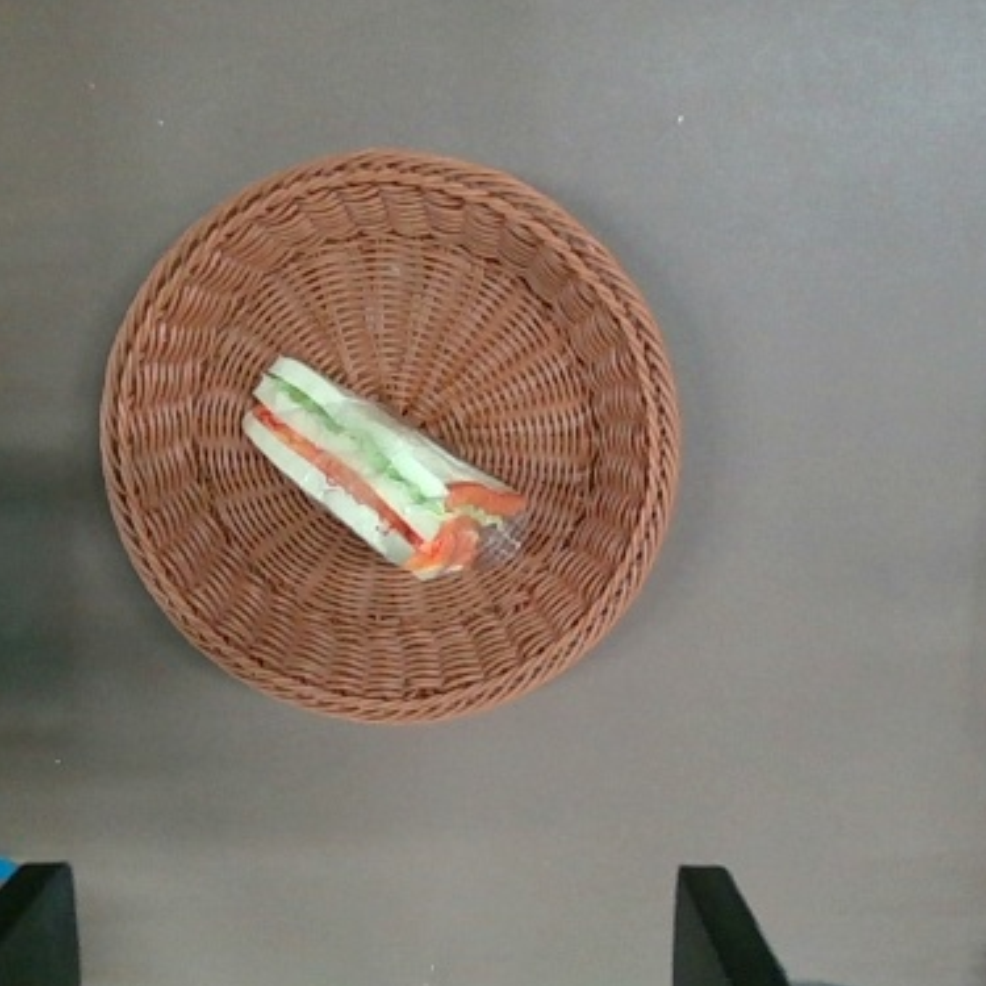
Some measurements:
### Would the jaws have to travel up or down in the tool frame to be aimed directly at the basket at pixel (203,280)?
In the gripper frame, pointing straight at the basket at pixel (203,280) requires the gripper to move up.

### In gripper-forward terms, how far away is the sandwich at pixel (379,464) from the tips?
Along where the gripper points, the separation between its tips and the sandwich at pixel (379,464) is 320 mm.

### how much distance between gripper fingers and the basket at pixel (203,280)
The Euclidean distance from the gripper fingertips to the basket at pixel (203,280) is 407 mm.

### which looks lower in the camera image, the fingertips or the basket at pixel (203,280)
The fingertips are lower in the camera image.

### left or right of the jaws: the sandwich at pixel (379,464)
With the gripper as reference, the sandwich at pixel (379,464) sits to the left.

